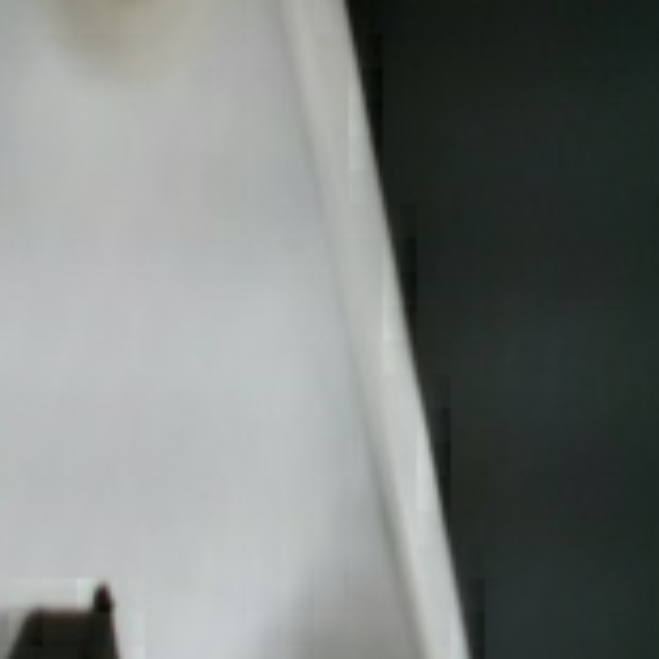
The range from the camera to point (252, 648) is fifteen centimetres.
Going straight from point (10, 563) to point (380, 512) covers eight centimetres.
Point (95, 320) lies at roughly thirteen centimetres from the camera.
The camera depth at point (576, 580) is seventeen centimetres.
From the lens, point (10, 563) is about fourteen centimetres away.
Point (550, 406) lies at roughly sixteen centimetres from the camera.
Along the camera's viewing axis, point (380, 512) is fifteen centimetres out.
From the lens, point (529, 333) is about fifteen centimetres away.
